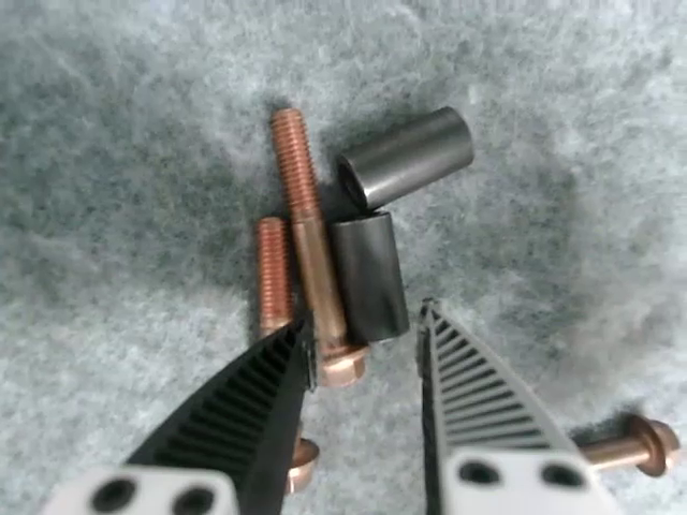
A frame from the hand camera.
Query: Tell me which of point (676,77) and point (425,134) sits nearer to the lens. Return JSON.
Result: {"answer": "point (425,134)"}
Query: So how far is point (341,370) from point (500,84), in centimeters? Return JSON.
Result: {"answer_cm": 9.5}
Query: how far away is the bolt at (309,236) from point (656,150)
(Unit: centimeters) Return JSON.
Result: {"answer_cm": 11.8}
